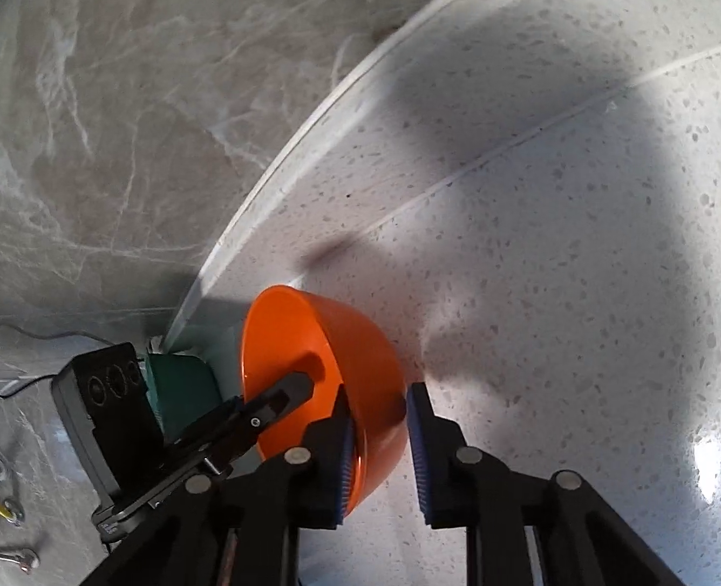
Identify whichever of the spot at pixel (390, 250) and the spot at pixel (504, 252) lies farther from the camera. The spot at pixel (390, 250)
distance camera the spot at pixel (499, 442) 10.3 centimeters
How far are the spot at pixel (499, 442) and the spot at pixel (390, 250) from each other? 9.1 centimeters
Give me the range from the camera to the spot at pixel (204, 229). 18.6 centimeters
Is the spot at pixel (453, 560) at a shallower depth than the spot at pixel (598, 179)? No
How far is the spot at pixel (535, 396) from the spot at pixel (504, 252)? 5.0 centimeters
What is the depth value of the spot at pixel (535, 396)? 9.5 centimeters
